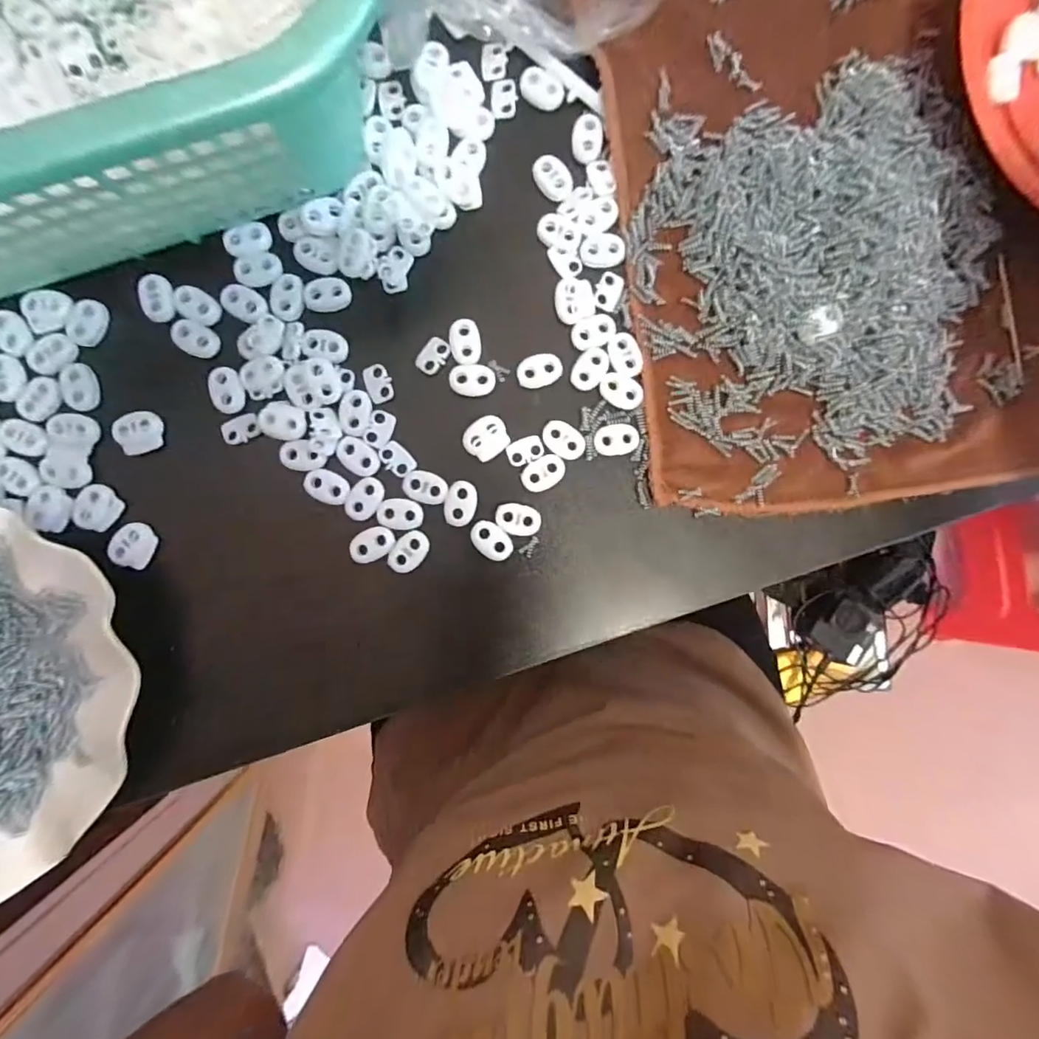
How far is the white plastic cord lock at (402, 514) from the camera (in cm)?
24.5
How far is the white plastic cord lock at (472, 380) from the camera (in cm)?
24.6
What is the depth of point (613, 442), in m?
0.246
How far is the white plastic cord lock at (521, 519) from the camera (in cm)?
24.7
